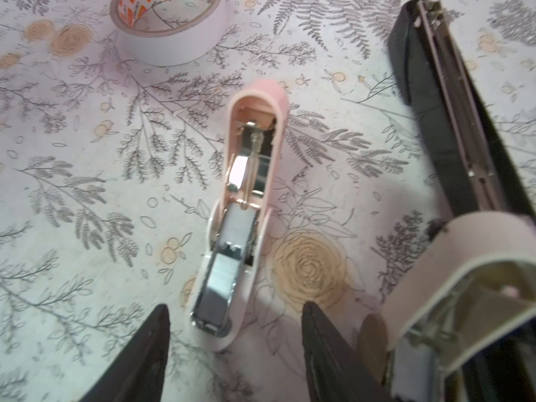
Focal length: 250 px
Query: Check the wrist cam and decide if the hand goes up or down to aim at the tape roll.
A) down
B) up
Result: B)
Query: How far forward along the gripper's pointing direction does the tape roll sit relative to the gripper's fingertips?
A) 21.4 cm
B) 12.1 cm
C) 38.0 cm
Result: A)
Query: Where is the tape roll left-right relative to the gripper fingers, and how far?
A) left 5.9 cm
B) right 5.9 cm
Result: A)
